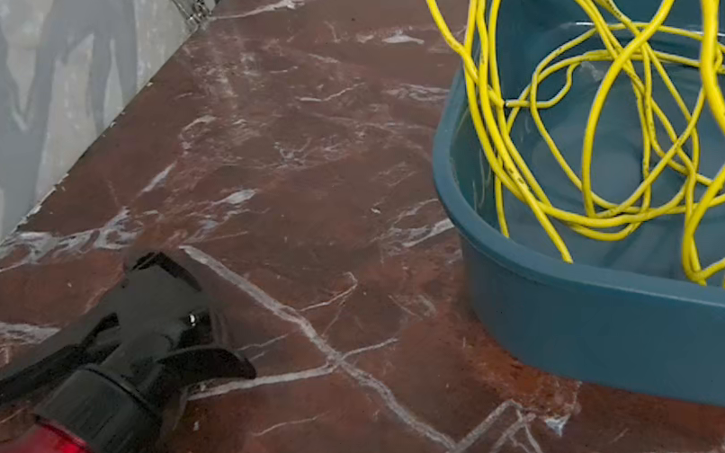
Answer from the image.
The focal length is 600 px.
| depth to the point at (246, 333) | 0.234 m |
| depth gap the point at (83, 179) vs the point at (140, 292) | 0.090 m |
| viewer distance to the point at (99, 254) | 0.273 m |
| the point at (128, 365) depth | 0.194 m |
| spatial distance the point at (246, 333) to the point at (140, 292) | 0.038 m |
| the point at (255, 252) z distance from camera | 0.261 m |
